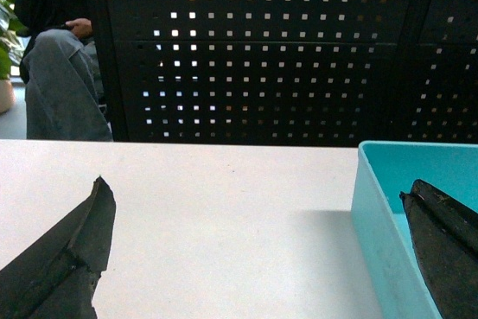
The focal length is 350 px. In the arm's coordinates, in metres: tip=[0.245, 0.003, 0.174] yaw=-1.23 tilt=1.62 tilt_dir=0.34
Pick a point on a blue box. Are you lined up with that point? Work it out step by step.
Blue box: pixel (381, 206)
Going straight down, the gripper lands: below the picture
Error right in the picture: about 0.130 m
Error up in the picture: about 0.167 m
Picture right, in the arm's axes = (cos(yaw), sin(yaw)) = (cos(-1.23), sin(-1.23)) = (0.334, -0.942)
Picture up, in the arm's axes = (-sin(yaw), cos(yaw)) = (0.942, 0.334)
Move = error right * picture right + error up * picture up = 0.130 * (0.334, -0.942) + 0.167 * (0.942, 0.334) = (0.201, -0.067) m
New position = tip + move = (0.245, 0.003) + (0.201, -0.067) = (0.446, -0.064) m
Length of the move = sqrt(0.201^2 + (-0.067)^2) = 0.212 m
Lined up (within 0.02 m)? 0.212 >= 0.02, so no
